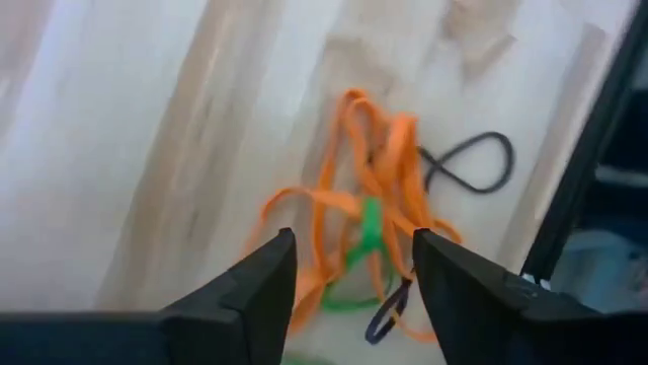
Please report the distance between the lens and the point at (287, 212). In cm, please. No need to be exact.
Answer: about 14cm
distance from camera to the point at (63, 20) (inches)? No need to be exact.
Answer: about 4in
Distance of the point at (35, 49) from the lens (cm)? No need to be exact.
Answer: about 11cm
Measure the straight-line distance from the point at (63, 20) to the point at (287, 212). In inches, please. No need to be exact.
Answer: about 4in
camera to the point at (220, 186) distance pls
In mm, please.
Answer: about 134mm
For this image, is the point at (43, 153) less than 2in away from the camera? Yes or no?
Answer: no
